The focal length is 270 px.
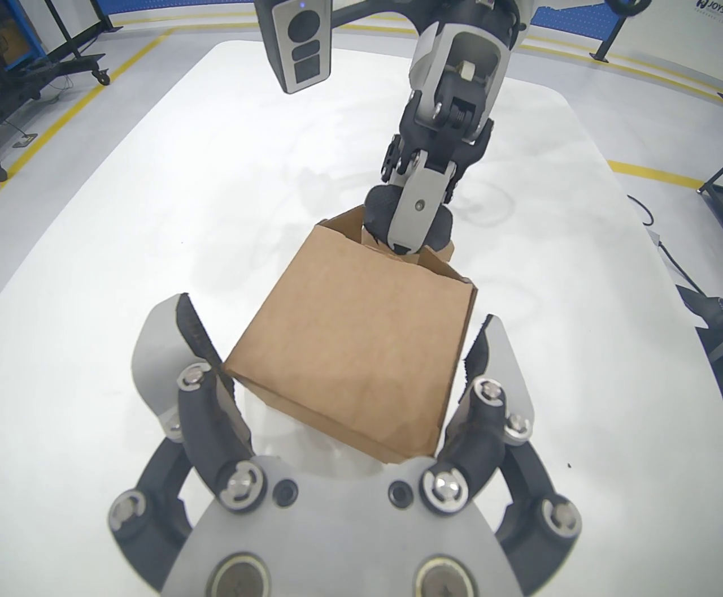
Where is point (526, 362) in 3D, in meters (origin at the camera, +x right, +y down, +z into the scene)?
(0.132, 0.043, 0.193)

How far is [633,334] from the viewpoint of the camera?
0.211m

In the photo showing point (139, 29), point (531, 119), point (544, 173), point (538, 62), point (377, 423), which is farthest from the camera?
point (139, 29)

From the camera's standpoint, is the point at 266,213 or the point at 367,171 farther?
the point at 367,171

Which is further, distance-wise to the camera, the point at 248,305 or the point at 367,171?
the point at 367,171

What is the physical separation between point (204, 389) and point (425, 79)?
18.4 centimetres

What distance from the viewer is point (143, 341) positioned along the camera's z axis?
8.1 centimetres

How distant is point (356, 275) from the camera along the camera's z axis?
0.121 m

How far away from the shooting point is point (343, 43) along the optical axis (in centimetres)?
198.9

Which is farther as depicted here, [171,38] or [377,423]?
[171,38]

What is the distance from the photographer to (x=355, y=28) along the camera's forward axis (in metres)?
2.146

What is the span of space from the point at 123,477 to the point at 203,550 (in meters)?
0.144

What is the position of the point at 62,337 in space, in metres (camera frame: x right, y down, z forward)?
(-0.201, 0.024, 0.179)

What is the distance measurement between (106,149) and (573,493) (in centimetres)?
198.3

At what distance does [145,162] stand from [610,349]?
46.5 centimetres

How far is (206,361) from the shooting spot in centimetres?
8.7

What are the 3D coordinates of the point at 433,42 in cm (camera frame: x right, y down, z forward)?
(5.0, -14.8, 14.4)

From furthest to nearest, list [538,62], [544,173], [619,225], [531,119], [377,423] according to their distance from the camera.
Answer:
[538,62], [531,119], [544,173], [619,225], [377,423]

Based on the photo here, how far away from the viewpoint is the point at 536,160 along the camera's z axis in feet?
1.056

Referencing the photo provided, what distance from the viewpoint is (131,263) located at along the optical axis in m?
0.212

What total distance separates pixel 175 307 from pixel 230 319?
10.3cm

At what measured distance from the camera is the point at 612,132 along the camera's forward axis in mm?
1507

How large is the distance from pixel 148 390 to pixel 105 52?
3.386 meters
